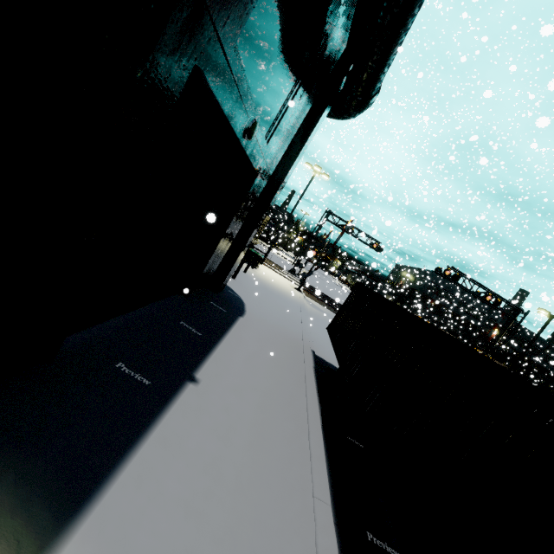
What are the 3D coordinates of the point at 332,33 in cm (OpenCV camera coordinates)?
(150, -653, 742)

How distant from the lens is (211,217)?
199 inches

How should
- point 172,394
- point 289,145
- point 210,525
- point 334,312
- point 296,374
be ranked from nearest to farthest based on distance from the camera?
point 210,525, point 172,394, point 296,374, point 289,145, point 334,312

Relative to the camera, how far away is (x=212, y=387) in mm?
5496

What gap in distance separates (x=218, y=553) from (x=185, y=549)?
1.26 ft

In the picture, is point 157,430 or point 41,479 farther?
point 157,430

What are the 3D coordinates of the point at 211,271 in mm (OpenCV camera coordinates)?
(-2417, -208, 10242)

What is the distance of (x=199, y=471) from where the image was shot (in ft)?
12.3

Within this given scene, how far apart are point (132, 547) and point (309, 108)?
11.5m

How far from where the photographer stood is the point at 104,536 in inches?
102

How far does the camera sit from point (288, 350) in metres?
9.75

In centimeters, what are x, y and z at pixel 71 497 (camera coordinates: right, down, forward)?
(-202, 217, 272)

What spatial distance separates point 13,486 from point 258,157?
7.54 metres

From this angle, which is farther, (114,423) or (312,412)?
(312,412)

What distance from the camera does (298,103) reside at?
817cm

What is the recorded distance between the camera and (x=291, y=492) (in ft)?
14.0

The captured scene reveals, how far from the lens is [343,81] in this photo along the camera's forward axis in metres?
9.94

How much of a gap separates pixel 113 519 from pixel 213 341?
14.9 ft

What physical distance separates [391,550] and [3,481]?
18.6ft

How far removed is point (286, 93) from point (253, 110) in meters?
2.30

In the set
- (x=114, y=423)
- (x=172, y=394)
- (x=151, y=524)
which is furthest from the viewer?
(x=172, y=394)

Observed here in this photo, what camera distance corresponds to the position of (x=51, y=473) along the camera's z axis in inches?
111

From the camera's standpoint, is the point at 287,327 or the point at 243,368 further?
the point at 287,327
